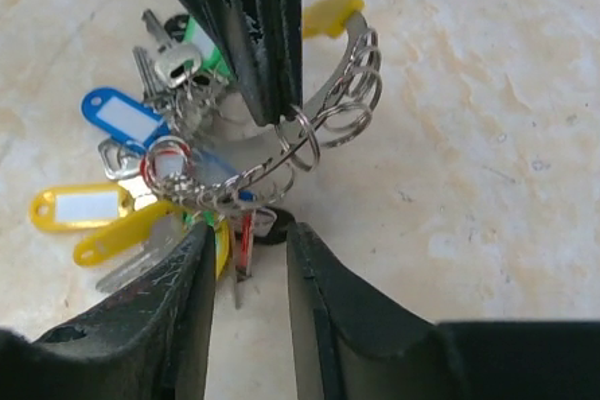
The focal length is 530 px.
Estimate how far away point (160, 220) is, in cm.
24.8
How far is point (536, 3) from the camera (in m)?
0.33
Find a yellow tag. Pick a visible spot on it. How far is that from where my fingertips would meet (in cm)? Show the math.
Where the fingertips would meet: at (254, 233), depth ~ 14.9 cm
Yellow tag: at (71, 208), depth ~ 25.0 cm
Ahead = object depth - fingertip depth = 25.0 - 14.9 = 10.1 cm
Right of the fingertips ~ -8.9 cm
Down from the fingertips ~ 0.2 cm
Distance = sqrt(ahead**2 + right**2 + down**2) = sqrt(10.1**2 + (-8.9)**2 + 0.2**2) = 13.5 cm
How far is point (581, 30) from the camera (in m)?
0.32
